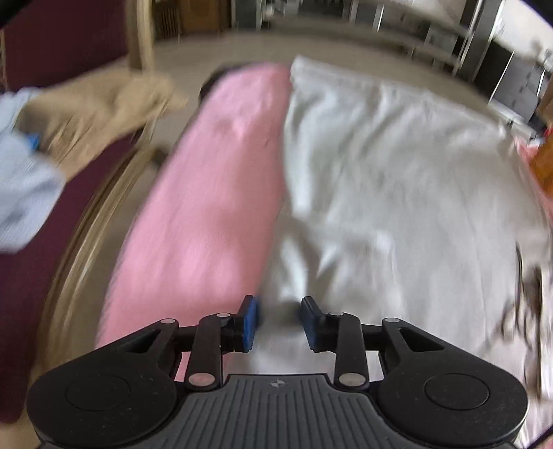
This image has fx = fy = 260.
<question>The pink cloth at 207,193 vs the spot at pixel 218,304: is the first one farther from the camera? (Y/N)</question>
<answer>Y</answer>
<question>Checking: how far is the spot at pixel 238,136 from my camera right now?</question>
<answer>9.5 inches</answer>
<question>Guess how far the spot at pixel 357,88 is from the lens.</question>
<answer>12.0 inches</answer>
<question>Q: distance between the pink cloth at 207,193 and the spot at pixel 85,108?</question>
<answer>5.9 inches</answer>
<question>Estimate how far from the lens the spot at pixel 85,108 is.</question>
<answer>6.2 inches</answer>
